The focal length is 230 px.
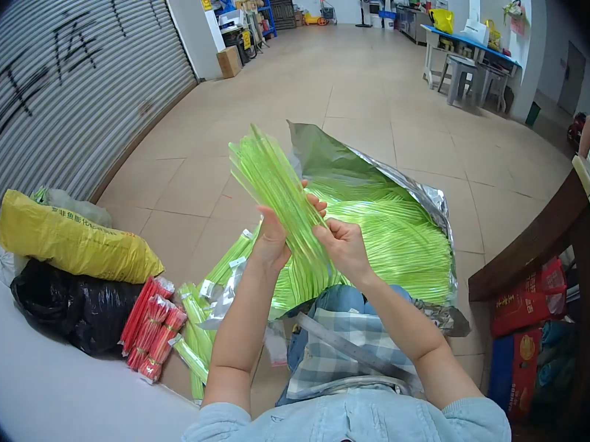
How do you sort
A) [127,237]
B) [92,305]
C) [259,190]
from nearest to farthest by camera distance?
[259,190] < [92,305] < [127,237]

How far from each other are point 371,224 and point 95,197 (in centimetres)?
233.0

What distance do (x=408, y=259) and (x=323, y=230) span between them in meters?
0.633

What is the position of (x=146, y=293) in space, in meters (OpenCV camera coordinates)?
(-0.700, 0.348, 0.867)

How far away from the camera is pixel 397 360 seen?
1.238 ft

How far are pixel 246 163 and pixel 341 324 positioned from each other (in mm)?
364

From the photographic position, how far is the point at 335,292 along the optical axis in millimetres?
533

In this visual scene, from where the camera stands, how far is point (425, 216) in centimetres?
83.4

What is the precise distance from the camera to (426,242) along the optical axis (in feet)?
2.605

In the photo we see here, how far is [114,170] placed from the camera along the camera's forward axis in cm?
175.3

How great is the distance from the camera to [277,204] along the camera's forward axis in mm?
309

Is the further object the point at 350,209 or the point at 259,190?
the point at 350,209

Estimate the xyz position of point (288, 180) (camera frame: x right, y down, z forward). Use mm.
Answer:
(-8, -58, 319)

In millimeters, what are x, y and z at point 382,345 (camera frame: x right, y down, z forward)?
(187, 260, 397)

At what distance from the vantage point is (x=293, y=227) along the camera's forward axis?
1.054 ft

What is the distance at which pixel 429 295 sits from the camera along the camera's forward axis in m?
0.724

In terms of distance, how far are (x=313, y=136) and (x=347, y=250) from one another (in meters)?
0.876

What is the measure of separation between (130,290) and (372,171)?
1383mm

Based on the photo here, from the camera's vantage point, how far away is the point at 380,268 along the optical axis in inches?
31.38

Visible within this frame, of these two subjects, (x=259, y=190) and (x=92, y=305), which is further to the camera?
(x=92, y=305)

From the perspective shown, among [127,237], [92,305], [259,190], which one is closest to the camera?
[259,190]

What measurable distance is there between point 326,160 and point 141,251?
107.9 centimetres

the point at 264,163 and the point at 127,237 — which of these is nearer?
the point at 264,163
